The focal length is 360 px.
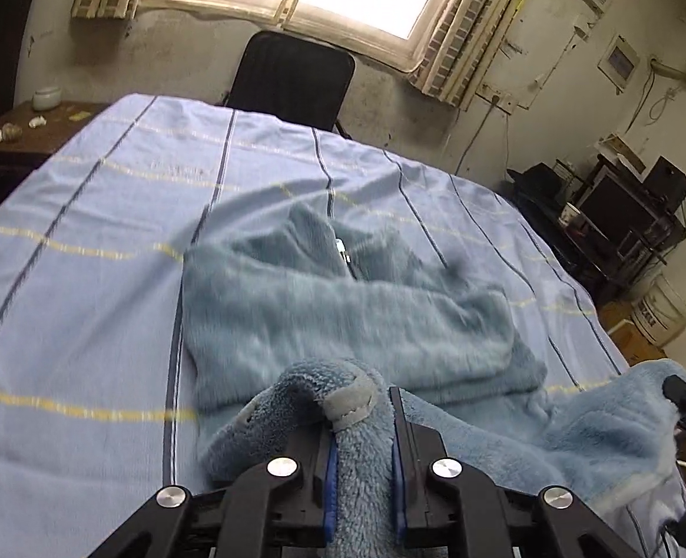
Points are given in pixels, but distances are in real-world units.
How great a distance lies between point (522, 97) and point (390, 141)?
0.686 metres

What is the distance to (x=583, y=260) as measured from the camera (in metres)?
1.210

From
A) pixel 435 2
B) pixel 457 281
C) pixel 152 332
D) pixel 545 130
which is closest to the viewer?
pixel 152 332

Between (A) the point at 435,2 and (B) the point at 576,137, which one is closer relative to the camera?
(A) the point at 435,2

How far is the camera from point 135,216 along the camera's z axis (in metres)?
0.335

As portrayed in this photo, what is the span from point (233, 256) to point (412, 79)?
1.287m

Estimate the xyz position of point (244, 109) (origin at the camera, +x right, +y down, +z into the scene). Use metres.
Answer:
(-0.376, -0.638, 1.231)

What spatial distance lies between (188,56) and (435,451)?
1.500m

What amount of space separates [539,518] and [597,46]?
207.1 centimetres

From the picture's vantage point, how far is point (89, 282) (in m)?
0.254

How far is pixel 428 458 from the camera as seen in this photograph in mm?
81

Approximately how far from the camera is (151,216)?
34.5 cm

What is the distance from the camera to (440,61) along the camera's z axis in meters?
1.133

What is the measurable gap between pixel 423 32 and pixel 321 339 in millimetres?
1439

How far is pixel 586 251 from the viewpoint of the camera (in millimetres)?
1219

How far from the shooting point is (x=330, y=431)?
94mm

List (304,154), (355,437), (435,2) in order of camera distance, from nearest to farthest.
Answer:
(355,437), (304,154), (435,2)

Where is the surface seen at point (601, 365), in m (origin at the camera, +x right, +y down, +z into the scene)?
(0.412, 0.132, 0.462)

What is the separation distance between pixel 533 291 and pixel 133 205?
1.867 ft

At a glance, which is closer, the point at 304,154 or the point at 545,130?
the point at 304,154

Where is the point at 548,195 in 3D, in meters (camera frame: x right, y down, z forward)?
(0.943, -0.406, 1.467)

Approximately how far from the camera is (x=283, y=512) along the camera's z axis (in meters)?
0.066

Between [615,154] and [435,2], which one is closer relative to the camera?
[435,2]
